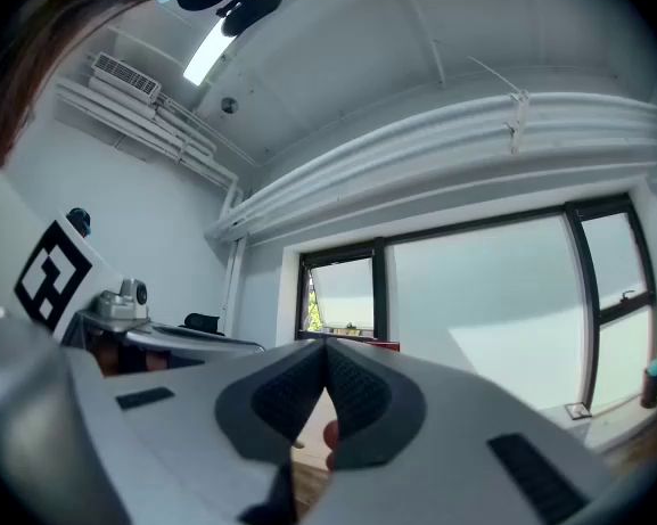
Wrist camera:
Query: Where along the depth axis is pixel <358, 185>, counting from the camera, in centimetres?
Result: 107.6cm.
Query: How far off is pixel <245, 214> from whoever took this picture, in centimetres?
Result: 146.8cm.
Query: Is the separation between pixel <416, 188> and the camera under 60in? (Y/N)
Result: Y.
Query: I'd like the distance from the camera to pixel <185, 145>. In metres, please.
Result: 1.348m.
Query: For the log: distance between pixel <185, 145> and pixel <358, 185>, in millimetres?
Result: 2029mm.
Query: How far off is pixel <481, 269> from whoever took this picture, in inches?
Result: 40.7in.
